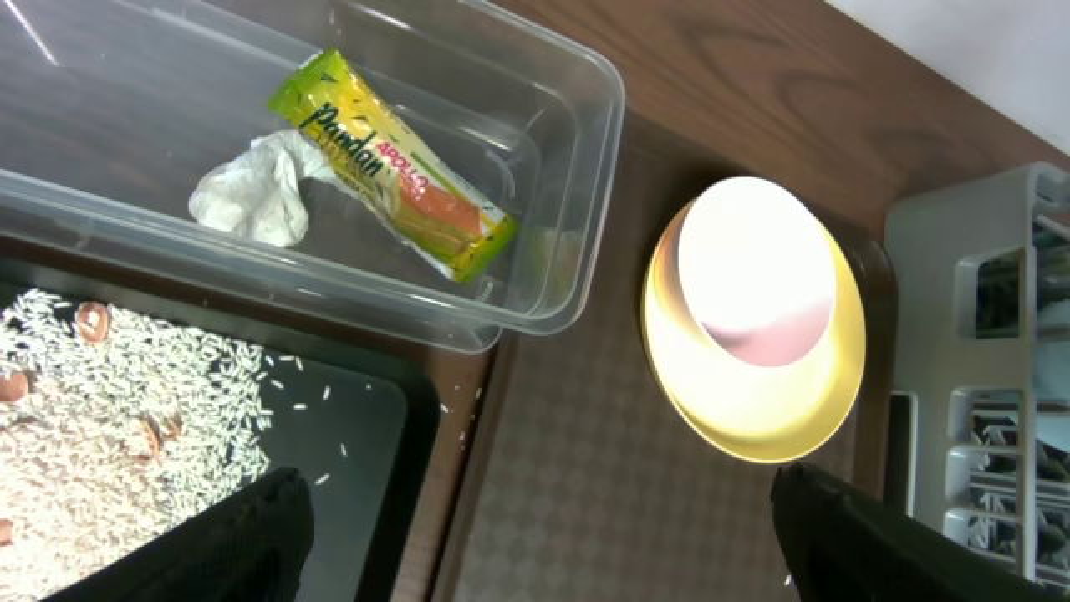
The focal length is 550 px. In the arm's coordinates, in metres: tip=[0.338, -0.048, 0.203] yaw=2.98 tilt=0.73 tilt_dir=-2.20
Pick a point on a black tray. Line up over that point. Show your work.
Black tray: at (377, 417)
Going straight down, the gripper lands at: (386, 431)
Offset right in the image ≈ -0.005 m
Offset up in the image ≈ 0.007 m
Image right, in the arm's axes = (cos(yaw), sin(yaw)) = (cos(2.98), sin(2.98)) = (-0.987, 0.161)
Image up, in the arm's axes = (-sin(yaw), cos(yaw)) = (-0.161, -0.987)
Move = offset right * image right + offset up * image up = -0.005 * (-0.987, 0.161) + 0.007 * (-0.161, -0.987) = (0.004, -0.008) m
Goal = tip + move = (0.338, -0.048) + (0.004, -0.008) = (0.342, -0.056) m
Length of the move = sqrt(0.004^2 + (-0.008)^2) = 0.009 m
Lined up already (within 0.02 m)? 0.009 < 0.02, so yes
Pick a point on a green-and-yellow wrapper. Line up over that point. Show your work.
Green-and-yellow wrapper: at (428, 206)
Going straight down, the gripper lands at: (386, 431)
Offset right in the image ≈ 0.014 m
Offset up in the image ≈ 0.121 m
Image right, in the arm's axes = (cos(yaw), sin(yaw)) = (cos(2.98), sin(2.98)) = (-0.987, 0.161)
Image up, in the arm's axes = (-sin(yaw), cos(yaw)) = (-0.161, -0.987)
Move = offset right * image right + offset up * image up = 0.014 * (-0.987, 0.161) + 0.121 * (-0.161, -0.987) = (-0.033, -0.117) m
Goal = tip + move = (0.338, -0.048) + (-0.033, -0.117) = (0.305, -0.165) m
Length of the move = sqrt((-0.033)^2 + (-0.117)^2) = 0.122 m
Lined up already (within 0.02 m)? 0.122 >= 0.02, so no
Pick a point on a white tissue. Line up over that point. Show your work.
White tissue: at (246, 203)
Going straight down, the gripper lands at: (386, 431)
Offset right in the image ≈ -0.073 m
Offset up in the image ≈ 0.104 m
Image right, in the arm's axes = (cos(yaw), sin(yaw)) = (cos(2.98), sin(2.98)) = (-0.987, 0.161)
Image up, in the arm's axes = (-sin(yaw), cos(yaw)) = (-0.161, -0.987)
Move = offset right * image right + offset up * image up = -0.073 * (-0.987, 0.161) + 0.104 * (-0.161, -0.987) = (0.055, -0.114) m
Goal = tip + move = (0.338, -0.048) + (0.055, -0.114) = (0.393, -0.162) m
Length of the move = sqrt(0.055^2 + (-0.114)^2) = 0.127 m
Lined up already (within 0.02 m)? 0.127 >= 0.02, so no
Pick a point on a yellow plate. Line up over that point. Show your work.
Yellow plate: at (763, 410)
Going straight down, the gripper lands at: (386, 431)
Offset right in the image ≈ 0.249 m
Offset up in the image ≈ 0.012 m
Image right, in the arm's axes = (cos(yaw), sin(yaw)) = (cos(2.98), sin(2.98)) = (-0.987, 0.161)
Image up, in the arm's axes = (-sin(yaw), cos(yaw)) = (-0.161, -0.987)
Move = offset right * image right + offset up * image up = 0.249 * (-0.987, 0.161) + 0.012 * (-0.161, -0.987) = (-0.248, 0.028) m
Goal = tip + move = (0.338, -0.048) + (-0.248, 0.028) = (0.090, -0.020) m
Length of the move = sqrt((-0.248)^2 + 0.028^2) = 0.250 m
Lined up already (within 0.02 m)? 0.250 >= 0.02, so no
